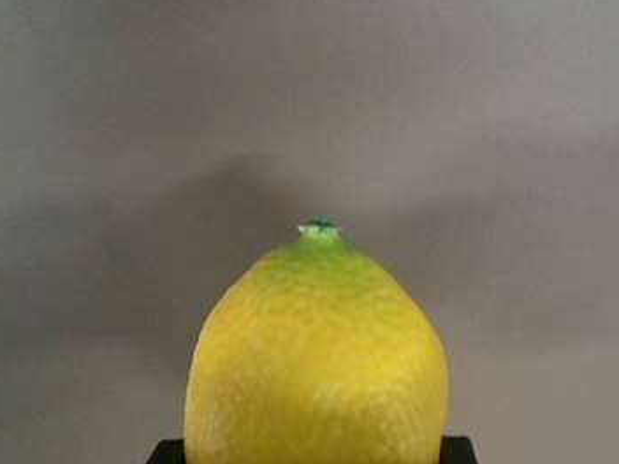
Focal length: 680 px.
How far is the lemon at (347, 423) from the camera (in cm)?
15.2
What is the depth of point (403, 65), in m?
0.209
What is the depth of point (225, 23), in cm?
20.3
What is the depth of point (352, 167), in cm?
22.4
